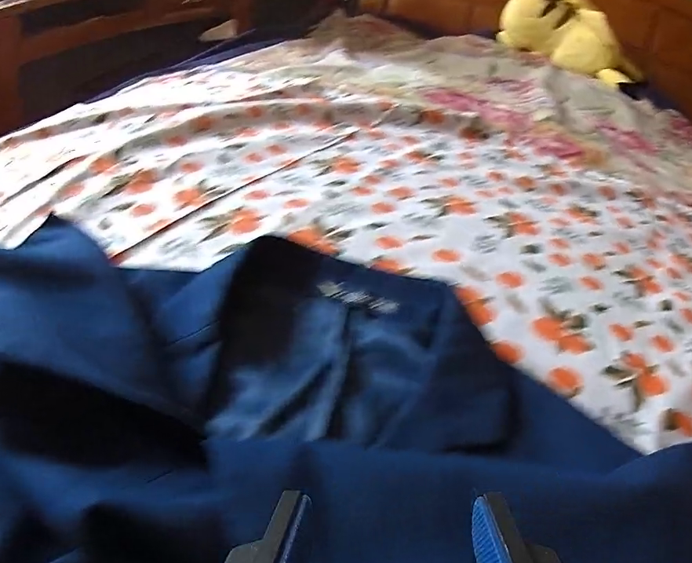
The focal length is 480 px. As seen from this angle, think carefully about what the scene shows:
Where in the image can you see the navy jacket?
[176, 476]

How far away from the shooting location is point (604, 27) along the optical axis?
113.4 centimetres

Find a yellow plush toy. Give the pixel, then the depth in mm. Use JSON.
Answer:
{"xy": [565, 32], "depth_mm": 1200}

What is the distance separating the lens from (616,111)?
3.570 feet

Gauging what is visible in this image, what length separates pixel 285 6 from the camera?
1.172m

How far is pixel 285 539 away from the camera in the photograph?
0.278 feet

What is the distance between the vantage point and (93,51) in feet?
3.677

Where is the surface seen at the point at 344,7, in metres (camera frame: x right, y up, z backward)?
(-0.032, 0.937, -1.464)

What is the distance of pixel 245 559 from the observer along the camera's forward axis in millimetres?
79

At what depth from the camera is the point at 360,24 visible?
1.463m

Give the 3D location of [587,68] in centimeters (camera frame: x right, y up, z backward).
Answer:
(65.8, 65.3, -119.2)

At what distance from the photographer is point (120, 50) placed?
47.44 inches
